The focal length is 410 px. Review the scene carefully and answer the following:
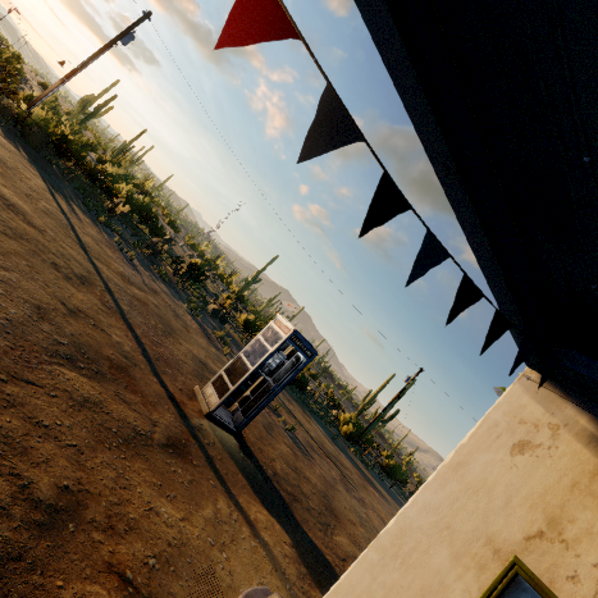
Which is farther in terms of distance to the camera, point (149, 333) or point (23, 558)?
point (149, 333)

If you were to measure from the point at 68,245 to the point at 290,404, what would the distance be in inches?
562

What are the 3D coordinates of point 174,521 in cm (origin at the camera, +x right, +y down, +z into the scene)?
(-143, 263, 495)

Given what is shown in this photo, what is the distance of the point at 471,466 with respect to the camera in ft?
12.2

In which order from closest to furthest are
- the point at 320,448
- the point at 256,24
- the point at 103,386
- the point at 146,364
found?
the point at 256,24 → the point at 103,386 → the point at 146,364 → the point at 320,448

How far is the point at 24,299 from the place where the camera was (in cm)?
669

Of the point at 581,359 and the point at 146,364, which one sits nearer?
the point at 581,359

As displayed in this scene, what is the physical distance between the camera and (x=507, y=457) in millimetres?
3577

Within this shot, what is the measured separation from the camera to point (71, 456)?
451cm

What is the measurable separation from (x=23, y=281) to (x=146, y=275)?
10.4 metres

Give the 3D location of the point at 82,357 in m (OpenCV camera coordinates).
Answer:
(-3.32, 0.93, 6.71)

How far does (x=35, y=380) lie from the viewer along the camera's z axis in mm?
5194

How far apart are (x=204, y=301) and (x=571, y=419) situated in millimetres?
24414

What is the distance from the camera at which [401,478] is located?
38963mm

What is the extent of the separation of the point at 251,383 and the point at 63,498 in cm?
626

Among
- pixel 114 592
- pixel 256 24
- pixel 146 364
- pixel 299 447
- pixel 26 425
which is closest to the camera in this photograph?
pixel 256 24

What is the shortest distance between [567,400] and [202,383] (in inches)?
365

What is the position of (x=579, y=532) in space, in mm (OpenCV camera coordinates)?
(2143, 1784, 2914)

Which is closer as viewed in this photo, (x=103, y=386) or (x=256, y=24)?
(x=256, y=24)

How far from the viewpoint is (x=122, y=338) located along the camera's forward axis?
8877mm

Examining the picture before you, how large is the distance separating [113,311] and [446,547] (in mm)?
8666

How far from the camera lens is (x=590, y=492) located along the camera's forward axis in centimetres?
303

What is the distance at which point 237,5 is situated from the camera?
68.1 inches
